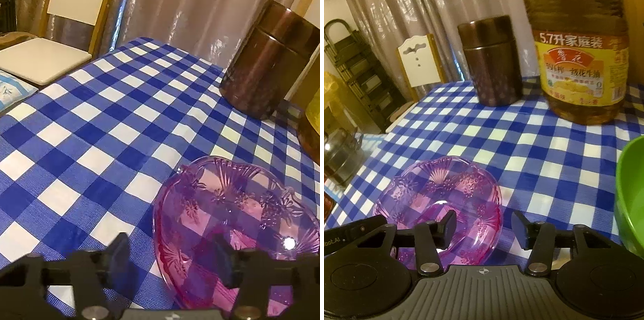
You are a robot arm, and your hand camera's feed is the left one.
| the point at (273, 95) rearward offset from the blue checked tablecloth at pixel (73, 149) | 0.157 m. |
| the blue checked tablecloth at pixel (73, 149) / the point at (302, 52) distance | 0.371 m. |
| the point at (6, 226) observed depth | 0.174 m. |
| the point at (190, 7) z-depth | 1.224 m. |
| depth difference (the point at (302, 52) farther than the point at (4, 190)) | 0.158 m. |
